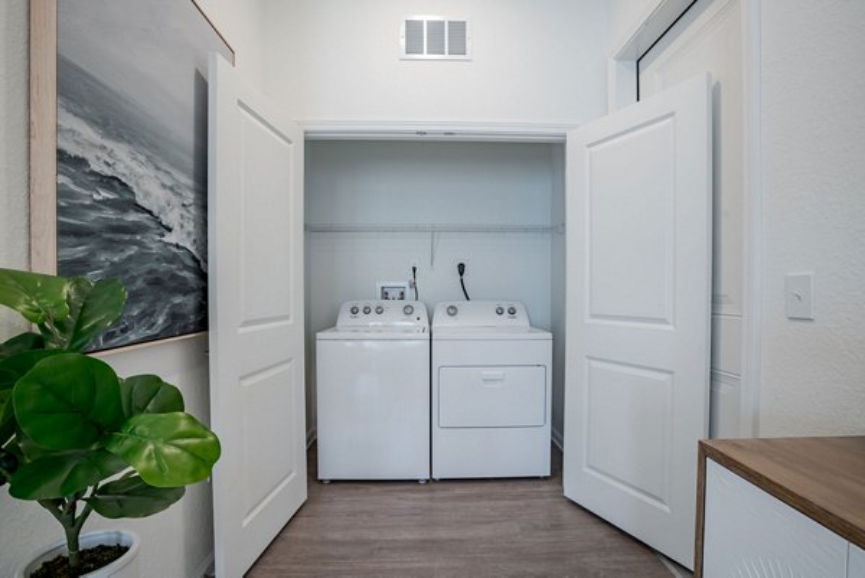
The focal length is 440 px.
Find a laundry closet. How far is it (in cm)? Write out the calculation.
Pixel: (434, 228)
Opposite edges: (304, 219), (564, 237)
Size in the image = sqrt((564 - 304)^2 + (237 - 219)^2) = 261 px
Physical size: about 182.9 cm
Depth = focal length * physical size / size in the image = 440 * 182.9 / 261 = 308.3 cm
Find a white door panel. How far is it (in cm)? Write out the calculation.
Pixel: (637, 313)
Opposite edges: (633, 534), (642, 101)
Size in the image = sqrt((642 - 633)^2 + (534 - 101)^2) = 433 px
Physical size: about 188.0 cm
Depth = focal length * physical size / size in the image = 440 * 188.0 / 433 = 191.0 cm
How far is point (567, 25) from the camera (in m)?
2.34
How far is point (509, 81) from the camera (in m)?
2.32
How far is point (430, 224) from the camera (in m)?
3.11
